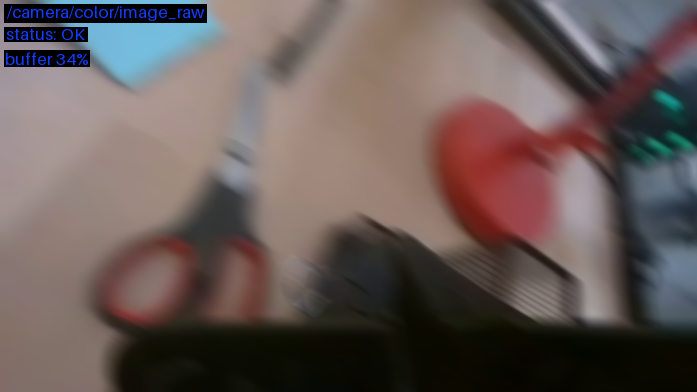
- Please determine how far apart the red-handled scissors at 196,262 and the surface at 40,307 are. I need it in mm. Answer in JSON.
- {"result_mm": 63}
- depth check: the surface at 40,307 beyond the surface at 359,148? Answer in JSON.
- {"result": false}
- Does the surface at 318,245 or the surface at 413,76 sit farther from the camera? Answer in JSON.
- {"result": "surface at 413,76"}
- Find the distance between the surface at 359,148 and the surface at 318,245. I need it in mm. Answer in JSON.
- {"result_mm": 86}
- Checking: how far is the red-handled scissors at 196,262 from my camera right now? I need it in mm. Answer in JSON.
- {"result_mm": 180}
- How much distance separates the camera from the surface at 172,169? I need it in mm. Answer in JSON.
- {"result_mm": 194}
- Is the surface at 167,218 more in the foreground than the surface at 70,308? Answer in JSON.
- {"result": false}
